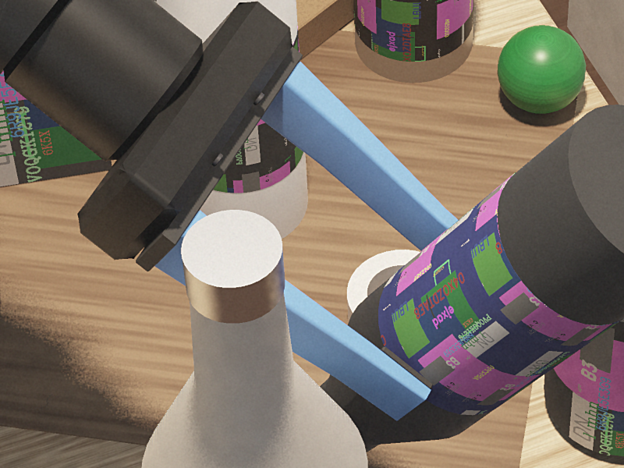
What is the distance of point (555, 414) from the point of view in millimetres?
982

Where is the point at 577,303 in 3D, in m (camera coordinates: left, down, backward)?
(-0.085, 0.022, -0.727)

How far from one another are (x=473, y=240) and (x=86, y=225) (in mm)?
131

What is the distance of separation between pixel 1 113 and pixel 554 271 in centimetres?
40.7

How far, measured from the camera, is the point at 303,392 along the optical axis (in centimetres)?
72.3

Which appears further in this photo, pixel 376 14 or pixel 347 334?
pixel 376 14

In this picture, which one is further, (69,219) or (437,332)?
(69,219)

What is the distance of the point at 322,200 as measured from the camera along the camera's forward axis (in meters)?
1.081

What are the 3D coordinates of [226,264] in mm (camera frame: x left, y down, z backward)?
(25, 9, -667)

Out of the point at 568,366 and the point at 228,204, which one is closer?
the point at 568,366

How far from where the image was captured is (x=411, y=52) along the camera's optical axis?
111.2 centimetres

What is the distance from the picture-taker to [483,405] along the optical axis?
0.790 meters

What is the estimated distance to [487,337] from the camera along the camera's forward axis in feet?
2.474

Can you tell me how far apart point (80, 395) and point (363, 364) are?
26.7cm

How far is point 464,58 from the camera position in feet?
3.721

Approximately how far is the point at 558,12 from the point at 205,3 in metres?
1.154

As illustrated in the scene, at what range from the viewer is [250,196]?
1035 millimetres
